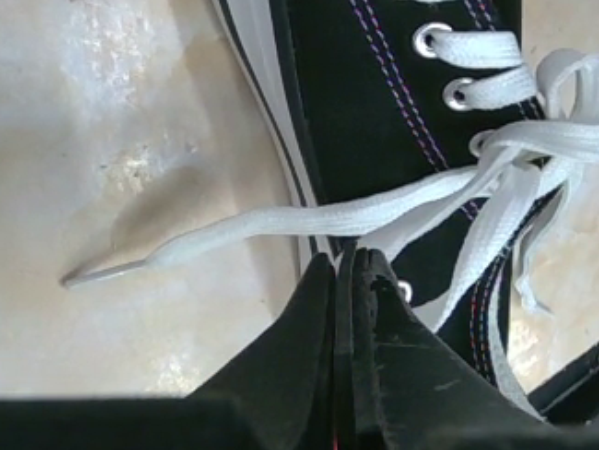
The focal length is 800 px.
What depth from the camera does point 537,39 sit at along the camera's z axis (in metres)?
0.264

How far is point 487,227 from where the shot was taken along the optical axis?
0.192 meters

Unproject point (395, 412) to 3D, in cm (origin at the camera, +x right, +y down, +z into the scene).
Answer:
(0.9, 1.8, 7.8)

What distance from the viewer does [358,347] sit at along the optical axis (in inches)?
3.86

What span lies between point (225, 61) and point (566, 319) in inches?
8.39

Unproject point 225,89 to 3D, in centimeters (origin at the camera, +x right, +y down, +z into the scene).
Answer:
(-1.8, -3.3, 19.5)

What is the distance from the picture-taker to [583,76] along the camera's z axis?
186 millimetres

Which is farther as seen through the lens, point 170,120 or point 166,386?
point 166,386

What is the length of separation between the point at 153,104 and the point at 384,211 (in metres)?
0.059

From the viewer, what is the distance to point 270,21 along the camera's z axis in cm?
16.4

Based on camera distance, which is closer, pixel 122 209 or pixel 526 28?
pixel 122 209

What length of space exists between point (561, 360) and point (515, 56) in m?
0.204

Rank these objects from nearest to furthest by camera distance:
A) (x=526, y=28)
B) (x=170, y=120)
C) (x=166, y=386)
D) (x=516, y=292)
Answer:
(x=170, y=120), (x=166, y=386), (x=526, y=28), (x=516, y=292)

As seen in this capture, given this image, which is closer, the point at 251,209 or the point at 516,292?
the point at 251,209

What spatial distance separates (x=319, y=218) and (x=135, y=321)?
0.053 metres

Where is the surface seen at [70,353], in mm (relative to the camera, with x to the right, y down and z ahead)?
(-54, 30, 194)

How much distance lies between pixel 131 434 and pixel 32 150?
0.484 feet

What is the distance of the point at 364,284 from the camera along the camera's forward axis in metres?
0.125

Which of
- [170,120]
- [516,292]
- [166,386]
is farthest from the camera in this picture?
[516,292]

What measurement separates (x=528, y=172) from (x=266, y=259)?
7.6 cm

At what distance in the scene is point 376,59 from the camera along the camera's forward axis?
0.172 metres

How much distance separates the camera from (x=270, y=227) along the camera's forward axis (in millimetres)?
195

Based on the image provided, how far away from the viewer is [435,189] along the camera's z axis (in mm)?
185
